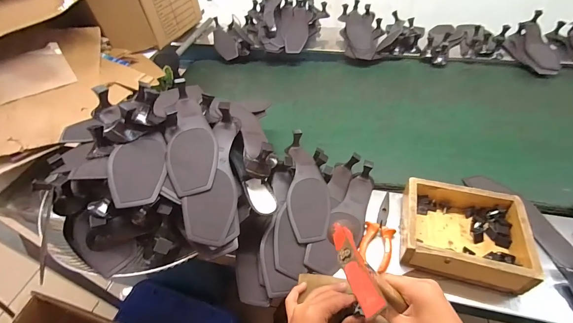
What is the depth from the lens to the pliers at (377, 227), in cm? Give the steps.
Edge pixels: (388, 192), (378, 272)
Actual size across the view ≈ 14.7 cm
Apparent size = sqrt((388 - 378)^2 + (272 - 192)^2) = 81 px
Focal length ≈ 290 px
Distance from the camera = focal length * actual size / apparent size = 290 * 14.7 / 81 = 52.6 cm
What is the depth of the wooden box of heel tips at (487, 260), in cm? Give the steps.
Edge pixels: (399, 226), (538, 251)
Actual size across the view ≈ 23.9 cm
Apparent size = sqrt((538 - 399)^2 + (251 - 226)^2) = 141 px
Distance from the camera = focal length * actual size / apparent size = 290 * 23.9 / 141 = 49.2 cm
